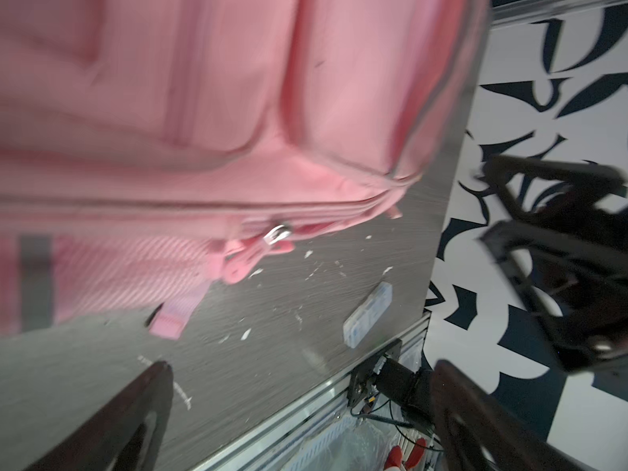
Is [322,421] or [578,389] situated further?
[578,389]

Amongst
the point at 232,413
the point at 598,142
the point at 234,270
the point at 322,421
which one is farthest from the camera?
the point at 598,142

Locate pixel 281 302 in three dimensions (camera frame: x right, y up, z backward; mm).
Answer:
(-37, -69, -298)

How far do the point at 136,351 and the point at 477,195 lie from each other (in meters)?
0.78

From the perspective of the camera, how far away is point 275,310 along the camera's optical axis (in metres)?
0.29

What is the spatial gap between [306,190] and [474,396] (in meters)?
0.12

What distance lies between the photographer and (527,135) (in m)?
0.65

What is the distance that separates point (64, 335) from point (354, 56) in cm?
22.2

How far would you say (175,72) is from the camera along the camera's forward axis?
3.42 inches

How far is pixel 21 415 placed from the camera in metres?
0.15

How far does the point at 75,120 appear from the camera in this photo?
0.243ft

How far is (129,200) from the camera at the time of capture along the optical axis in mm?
94

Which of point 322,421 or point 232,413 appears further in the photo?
point 322,421

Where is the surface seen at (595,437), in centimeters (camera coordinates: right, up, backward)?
(57.1, -38.6, -59.6)

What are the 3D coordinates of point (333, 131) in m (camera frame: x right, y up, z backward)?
(0.010, 0.051, -0.140)

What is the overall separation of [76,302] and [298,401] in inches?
13.05

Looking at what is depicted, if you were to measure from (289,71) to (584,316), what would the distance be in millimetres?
180

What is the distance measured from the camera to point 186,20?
0.09 meters

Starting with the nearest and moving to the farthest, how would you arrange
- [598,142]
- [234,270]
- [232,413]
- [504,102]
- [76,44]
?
[76,44]
[234,270]
[232,413]
[598,142]
[504,102]

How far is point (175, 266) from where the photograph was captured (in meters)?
0.14

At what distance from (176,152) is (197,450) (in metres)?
0.28

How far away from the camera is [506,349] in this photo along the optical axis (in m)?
0.68

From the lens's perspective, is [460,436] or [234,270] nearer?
[460,436]
